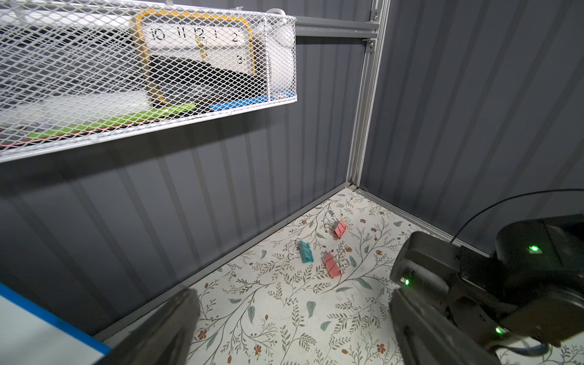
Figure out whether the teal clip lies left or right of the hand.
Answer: The side of the gripper that the teal clip is on is the right.
